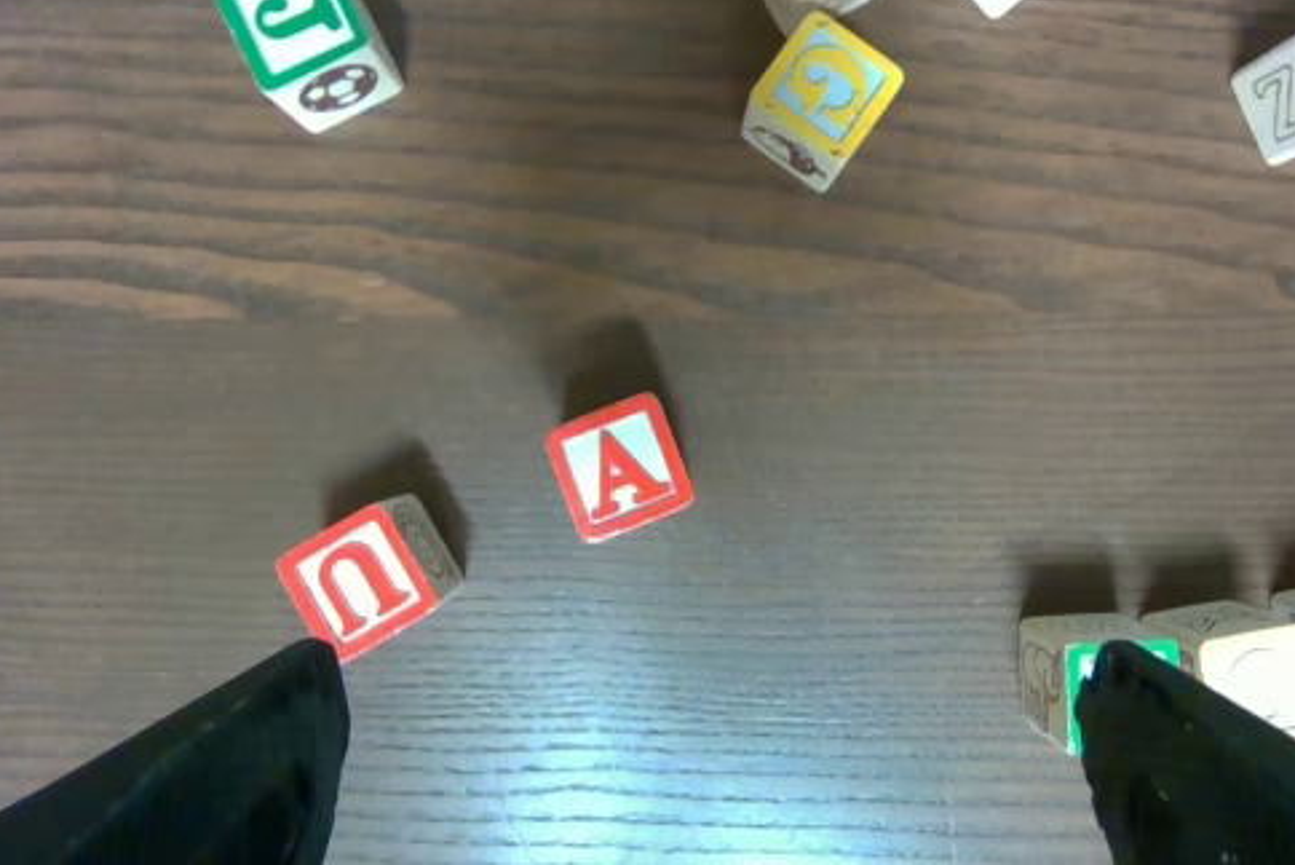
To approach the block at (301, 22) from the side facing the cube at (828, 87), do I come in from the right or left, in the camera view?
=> right
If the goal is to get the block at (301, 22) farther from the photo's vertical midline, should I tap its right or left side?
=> right
